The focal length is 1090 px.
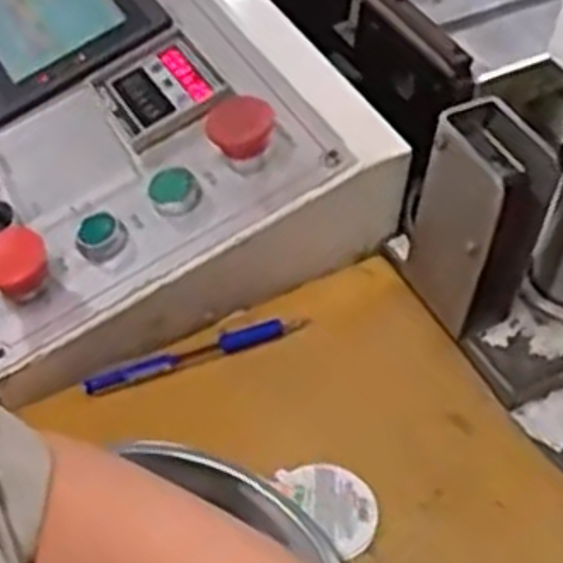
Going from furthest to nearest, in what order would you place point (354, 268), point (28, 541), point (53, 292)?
point (354, 268)
point (53, 292)
point (28, 541)

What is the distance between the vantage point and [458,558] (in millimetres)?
558

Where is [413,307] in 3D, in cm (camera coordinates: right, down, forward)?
(7.9, 1.6, 66.6)

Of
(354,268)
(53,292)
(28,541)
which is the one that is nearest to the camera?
(28,541)

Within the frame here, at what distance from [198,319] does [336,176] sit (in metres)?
0.116

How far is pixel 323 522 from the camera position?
57.1 centimetres

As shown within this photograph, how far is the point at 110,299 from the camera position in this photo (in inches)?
23.85

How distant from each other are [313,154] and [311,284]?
0.271 feet

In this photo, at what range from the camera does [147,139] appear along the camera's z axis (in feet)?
2.176

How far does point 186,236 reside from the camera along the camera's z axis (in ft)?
2.040

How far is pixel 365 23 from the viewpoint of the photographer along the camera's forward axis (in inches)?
29.63

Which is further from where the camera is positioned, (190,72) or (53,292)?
(190,72)

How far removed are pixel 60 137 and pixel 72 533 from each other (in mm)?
400

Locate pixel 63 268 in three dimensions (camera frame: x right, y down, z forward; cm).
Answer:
(-12.6, -0.8, 62.2)

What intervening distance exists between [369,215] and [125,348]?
0.166 metres

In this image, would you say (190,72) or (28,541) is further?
(190,72)

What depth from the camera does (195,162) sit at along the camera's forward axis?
64.6 centimetres

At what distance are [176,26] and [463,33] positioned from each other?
186mm

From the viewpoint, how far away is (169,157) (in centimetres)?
65.7

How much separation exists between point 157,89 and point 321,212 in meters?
0.144

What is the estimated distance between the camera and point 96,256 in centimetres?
62.6

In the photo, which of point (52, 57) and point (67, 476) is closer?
point (67, 476)

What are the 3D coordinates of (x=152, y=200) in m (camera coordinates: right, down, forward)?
(-0.075, -0.047, 0.633)
